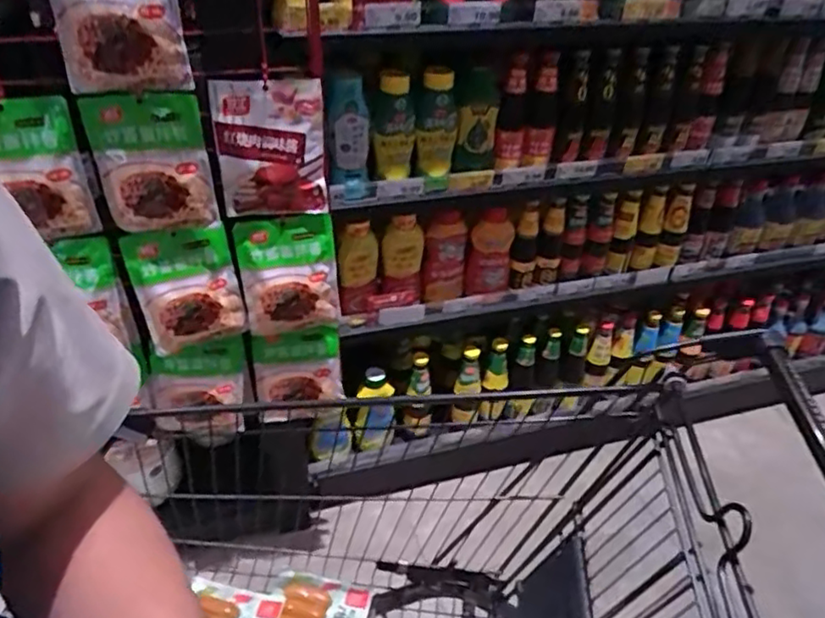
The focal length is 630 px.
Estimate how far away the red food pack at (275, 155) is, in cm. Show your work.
Edge pixels: (267, 80), (267, 214)
Physical size: about 20.0 cm
Size in the image = 214 - 80 = 134 px
Depth = focal length * physical size / size in the image = 630 * 20.0 / 134 = 94.0 cm
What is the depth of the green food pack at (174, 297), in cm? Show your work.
Edge pixels: (141, 232), (171, 354)
Physical size: about 20.2 cm
Size in the image = sqrt((171 - 141)^2 + (354 - 232)^2) = 126 px
Depth = focal length * physical size / size in the image = 630 * 20.2 / 126 = 101.0 cm
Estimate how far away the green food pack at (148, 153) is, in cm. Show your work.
Edge pixels: (134, 95), (158, 230)
Physical size: about 19.6 cm
Size in the image = sqrt((158 - 134)^2 + (230 - 95)^2) = 137 px
Depth = focal length * physical size / size in the image = 630 * 19.6 / 137 = 90.1 cm
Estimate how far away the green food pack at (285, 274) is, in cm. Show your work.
Edge pixels: (280, 217), (295, 330)
Physical size: about 19.2 cm
Size in the image = sqrt((295 - 280)^2 + (330 - 217)^2) = 114 px
Depth = focal length * physical size / size in the image = 630 * 19.2 / 114 = 106.1 cm
